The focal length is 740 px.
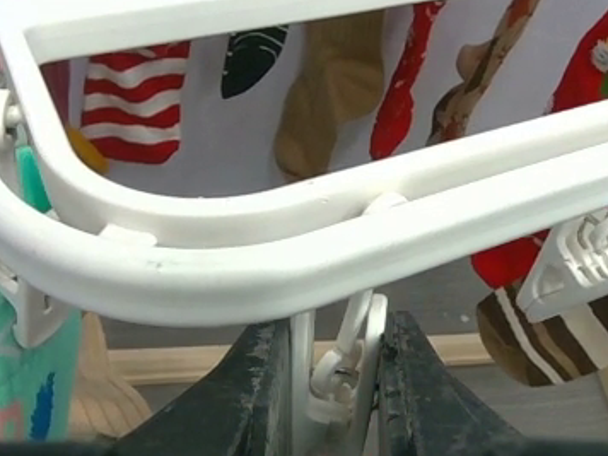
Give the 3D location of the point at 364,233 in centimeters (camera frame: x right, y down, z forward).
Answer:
(0.9, 0.1, 10.2)

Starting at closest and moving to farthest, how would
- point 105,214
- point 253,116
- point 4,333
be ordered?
point 105,214 → point 4,333 → point 253,116

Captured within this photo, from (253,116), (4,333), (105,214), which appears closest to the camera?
(105,214)

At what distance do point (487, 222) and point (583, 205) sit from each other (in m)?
0.019

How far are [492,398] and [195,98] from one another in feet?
1.231

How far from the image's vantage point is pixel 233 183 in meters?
0.705

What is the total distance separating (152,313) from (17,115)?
4.3cm

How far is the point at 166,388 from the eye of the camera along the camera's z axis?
0.608 metres

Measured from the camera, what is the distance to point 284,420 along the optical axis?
0.373 ft

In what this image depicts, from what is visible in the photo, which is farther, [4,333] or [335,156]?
[335,156]

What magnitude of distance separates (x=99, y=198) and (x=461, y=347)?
0.610 m

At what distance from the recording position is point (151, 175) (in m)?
0.676

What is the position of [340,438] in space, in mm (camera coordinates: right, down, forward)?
(7, 37, 128)

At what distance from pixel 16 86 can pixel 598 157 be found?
0.309ft

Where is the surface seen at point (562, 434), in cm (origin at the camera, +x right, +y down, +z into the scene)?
(23.6, 18.8, 65.6)

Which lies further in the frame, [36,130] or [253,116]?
[253,116]

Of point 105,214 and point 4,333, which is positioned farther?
point 4,333

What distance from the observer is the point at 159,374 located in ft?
1.972

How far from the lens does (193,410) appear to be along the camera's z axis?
9.4 centimetres

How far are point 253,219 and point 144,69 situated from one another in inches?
16.78

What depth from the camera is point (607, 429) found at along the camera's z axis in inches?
26.29

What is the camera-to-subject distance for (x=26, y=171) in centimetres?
11.1

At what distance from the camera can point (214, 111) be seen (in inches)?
25.00
